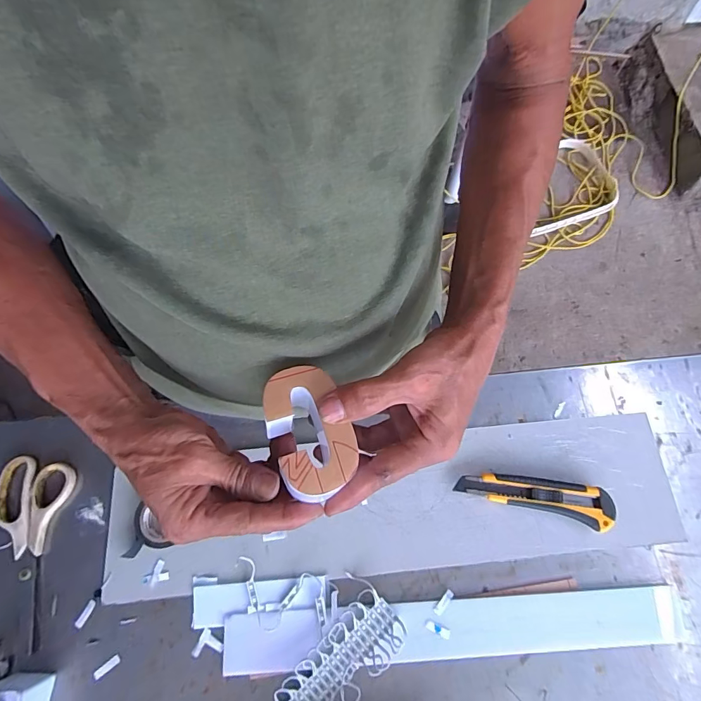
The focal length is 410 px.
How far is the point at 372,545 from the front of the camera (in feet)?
1.42

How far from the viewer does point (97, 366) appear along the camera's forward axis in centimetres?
31.4

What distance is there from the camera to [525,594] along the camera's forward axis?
1.382 feet

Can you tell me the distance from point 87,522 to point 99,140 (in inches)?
16.85

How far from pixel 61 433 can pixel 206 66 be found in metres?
0.48

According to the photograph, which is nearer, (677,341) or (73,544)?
(73,544)

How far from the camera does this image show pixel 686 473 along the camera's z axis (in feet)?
1.47

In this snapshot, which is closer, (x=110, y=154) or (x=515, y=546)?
(x=110, y=154)

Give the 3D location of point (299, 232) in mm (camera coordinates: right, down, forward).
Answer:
(-29, -70, 242)

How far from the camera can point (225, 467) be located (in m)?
0.28

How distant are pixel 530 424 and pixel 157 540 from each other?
0.42m

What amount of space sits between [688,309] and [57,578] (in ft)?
5.65

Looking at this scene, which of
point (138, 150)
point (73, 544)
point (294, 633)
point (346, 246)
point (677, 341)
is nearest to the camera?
point (138, 150)

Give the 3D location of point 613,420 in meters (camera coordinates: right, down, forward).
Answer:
(0.309, 0.081, 0.468)

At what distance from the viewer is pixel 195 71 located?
16.7cm

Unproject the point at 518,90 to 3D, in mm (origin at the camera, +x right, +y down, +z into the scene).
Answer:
(126, -192, 295)

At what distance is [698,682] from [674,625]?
0.164ft

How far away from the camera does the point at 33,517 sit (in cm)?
45.2

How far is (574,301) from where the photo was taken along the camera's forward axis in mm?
1340

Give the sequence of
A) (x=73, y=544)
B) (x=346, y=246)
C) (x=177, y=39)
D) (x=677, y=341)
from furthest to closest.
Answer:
(x=677, y=341), (x=73, y=544), (x=346, y=246), (x=177, y=39)

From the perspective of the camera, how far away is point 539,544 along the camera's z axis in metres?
0.43

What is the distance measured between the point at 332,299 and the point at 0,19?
18.6 centimetres

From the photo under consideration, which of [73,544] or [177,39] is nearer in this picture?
[177,39]
